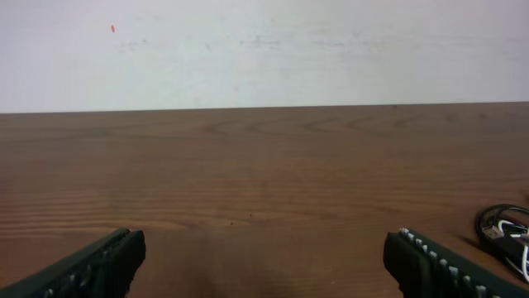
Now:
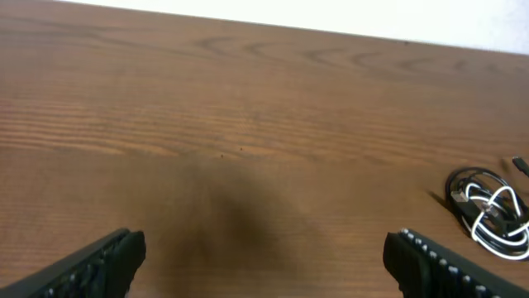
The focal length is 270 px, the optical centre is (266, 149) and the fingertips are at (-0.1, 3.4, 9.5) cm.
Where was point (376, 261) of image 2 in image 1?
out of view
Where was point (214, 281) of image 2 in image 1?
out of view
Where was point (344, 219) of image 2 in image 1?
[371, 276]
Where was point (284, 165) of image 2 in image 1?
[297, 225]
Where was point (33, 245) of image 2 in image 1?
out of view
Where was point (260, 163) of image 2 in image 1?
[272, 226]
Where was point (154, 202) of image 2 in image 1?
[163, 278]
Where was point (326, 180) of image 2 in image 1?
[342, 235]
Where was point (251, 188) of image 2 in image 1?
[265, 252]
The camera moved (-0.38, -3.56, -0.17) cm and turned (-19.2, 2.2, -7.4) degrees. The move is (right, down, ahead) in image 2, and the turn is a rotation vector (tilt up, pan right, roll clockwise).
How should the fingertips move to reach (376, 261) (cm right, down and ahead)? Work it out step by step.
In image 1: out of view, so can't triangulate
Depth by eye: about 27.6 cm
Right of the camera = (x - centre x) * depth / focal length = (376 - 266) * 27.6 / 270 = 11.2 cm
Down from the camera = (y - centre y) * depth / focal length = (261 - 149) * 27.6 / 270 = 11.4 cm
Offset = (right, down, depth) - fingertips = (11.2, 11.4, 27.6) - (-0.1, 3.4, 9.5) = (11.3, 8.0, 18.1) cm
Between the fingers? no
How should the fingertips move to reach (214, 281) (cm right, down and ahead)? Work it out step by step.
In image 1: out of view, so can't triangulate
Depth by eye: about 24.2 cm
Right of the camera = (x - centre x) * depth / focal length = (214 - 266) * 24.2 / 270 = -4.7 cm
Down from the camera = (y - centre y) * depth / focal length = (281 - 149) * 24.2 / 270 = 11.8 cm
Offset = (right, down, depth) - fingertips = (-4.7, 11.8, 24.2) - (-0.1, 3.4, 9.5) = (-4.6, 8.4, 14.7) cm
Between the fingers? no
